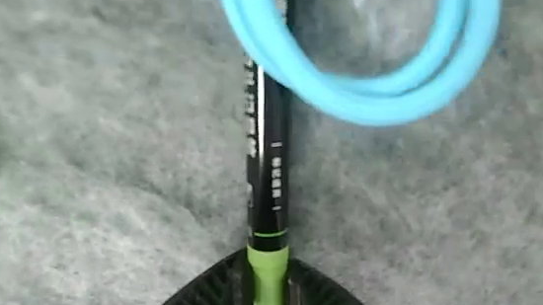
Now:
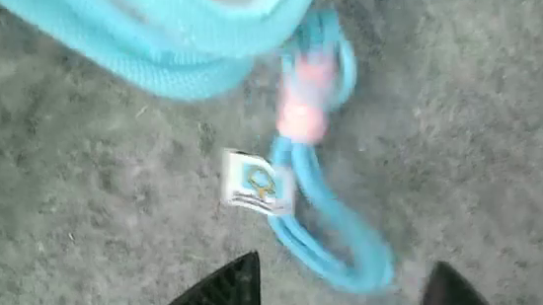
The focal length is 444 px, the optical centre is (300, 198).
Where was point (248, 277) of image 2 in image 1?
on the gripper
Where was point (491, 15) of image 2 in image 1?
out of view
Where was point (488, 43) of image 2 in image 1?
out of view
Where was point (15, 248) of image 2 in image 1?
out of view
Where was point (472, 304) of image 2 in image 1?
on the gripper
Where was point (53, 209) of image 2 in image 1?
out of view
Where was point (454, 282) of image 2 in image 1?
on the gripper
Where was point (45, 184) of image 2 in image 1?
out of view
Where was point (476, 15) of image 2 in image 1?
out of view
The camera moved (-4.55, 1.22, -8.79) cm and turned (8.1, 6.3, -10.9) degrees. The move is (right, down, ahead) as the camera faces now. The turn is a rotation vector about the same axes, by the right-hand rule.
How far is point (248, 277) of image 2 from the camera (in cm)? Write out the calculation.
Match in image 1: it moves with the camera, so can't triangulate
Depth by eye ≈ 11.9 cm
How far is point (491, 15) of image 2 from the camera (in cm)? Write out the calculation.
Match in image 1: out of view, so can't triangulate
Depth by eye ≈ 18.6 cm
